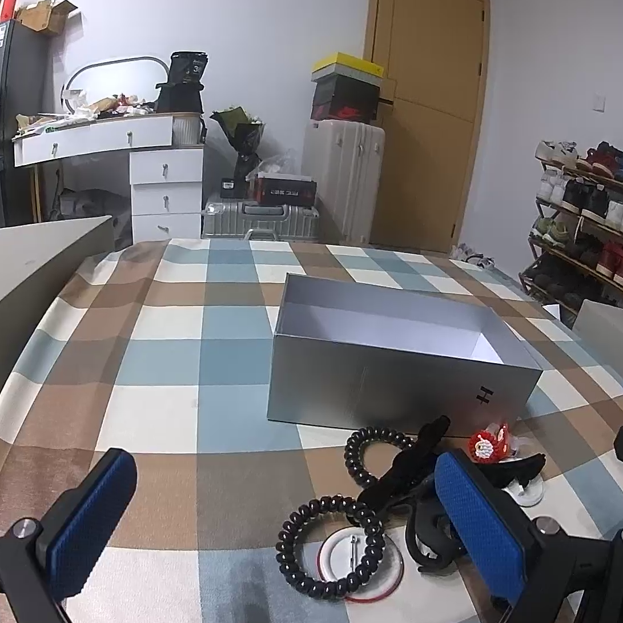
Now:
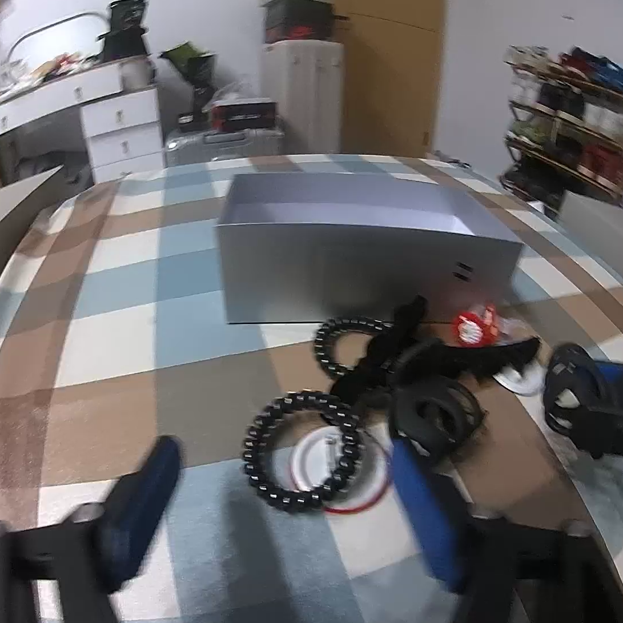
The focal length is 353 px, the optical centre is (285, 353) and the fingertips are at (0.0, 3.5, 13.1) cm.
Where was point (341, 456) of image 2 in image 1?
[364, 555]
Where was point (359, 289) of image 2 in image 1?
[390, 403]
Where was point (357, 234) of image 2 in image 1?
[398, 358]
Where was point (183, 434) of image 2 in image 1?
[221, 520]
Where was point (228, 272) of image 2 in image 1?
[276, 374]
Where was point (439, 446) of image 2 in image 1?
[447, 552]
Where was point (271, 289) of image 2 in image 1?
[312, 395]
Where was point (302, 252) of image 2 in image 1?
[347, 368]
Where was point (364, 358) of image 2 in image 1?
[390, 470]
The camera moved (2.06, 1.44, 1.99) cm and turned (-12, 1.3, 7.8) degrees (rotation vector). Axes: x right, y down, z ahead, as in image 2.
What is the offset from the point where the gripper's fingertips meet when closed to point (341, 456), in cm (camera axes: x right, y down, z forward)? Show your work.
Same point in image 1: (364, 555)
Lens distortion: too large to triangulate
Depth by eye ~ 13.1 cm
Right of the camera ~ 2.2 cm
Down from the camera ~ 4.0 cm
From the fingertips = (right, down, depth) - fingertips = (2.2, 4.0, 13.1) - (0.0, 3.5, 13.1) = (2.2, 0.5, 0.0) cm
If I closed now, would that point be between the fingertips? maybe
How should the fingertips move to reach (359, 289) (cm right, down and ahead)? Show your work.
Same point in image 1: (390, 403)
Lens distortion: too large to triangulate
Depth by eye ~ 19.2 cm
Right of the camera ~ 4.2 cm
Down from the camera ~ -3.6 cm
From the fingertips = (right, down, depth) - fingertips = (4.2, -3.6, 19.2) - (0.0, 3.5, 13.1) = (4.2, -7.1, 6.1) cm
If I closed now, would that point be between the fingertips? no
